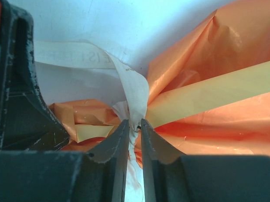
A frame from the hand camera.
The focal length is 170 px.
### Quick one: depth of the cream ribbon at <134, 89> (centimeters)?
14.5 cm.

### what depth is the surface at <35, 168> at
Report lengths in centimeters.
3.2 cm.

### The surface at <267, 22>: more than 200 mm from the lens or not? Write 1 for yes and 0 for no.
0

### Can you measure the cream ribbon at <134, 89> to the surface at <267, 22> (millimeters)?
120 mm.

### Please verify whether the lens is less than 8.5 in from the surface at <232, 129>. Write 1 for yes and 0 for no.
1

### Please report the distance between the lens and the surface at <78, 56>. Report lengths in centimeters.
16.2 cm.

